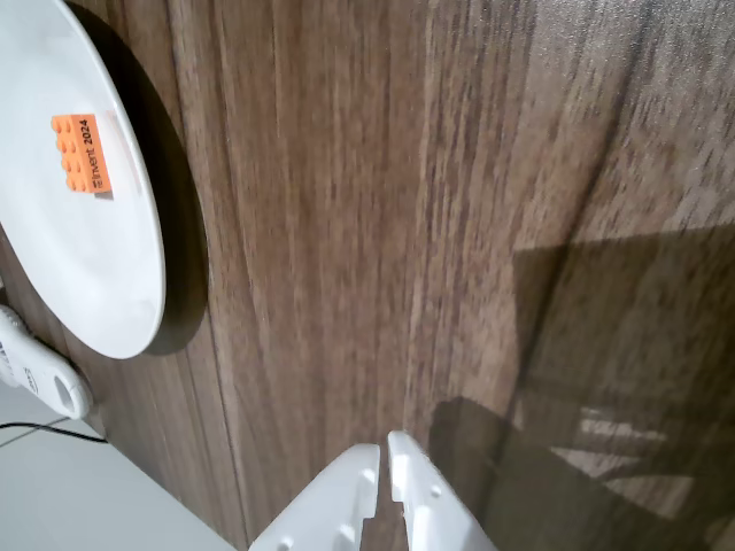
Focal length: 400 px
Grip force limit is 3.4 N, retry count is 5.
Q1. Determine the distance from the surface at (555, 49) to the plate at (79, 264). Give it in millimeters.
A1. Approximately 246 mm

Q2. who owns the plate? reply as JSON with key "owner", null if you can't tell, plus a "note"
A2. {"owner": null, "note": "can't tell from a photo"}

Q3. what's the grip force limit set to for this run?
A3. 3.4 N

Q4. For this photo, is the surface at (182, 271) or the surface at (555, 49) closer to the camera?
A4. The surface at (555, 49)

Q5. What's the distance from my viewpoint to the plate at (79, 264) (millimeters)?
A5. Approximately 232 mm

Q6. distance from camera to the surface at (548, 138) (millimeters)?
A6. Approximately 89 mm

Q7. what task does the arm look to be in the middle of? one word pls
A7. Manipulation

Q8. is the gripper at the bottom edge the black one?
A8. No, the gripper is white.

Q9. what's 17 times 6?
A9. It's 102.

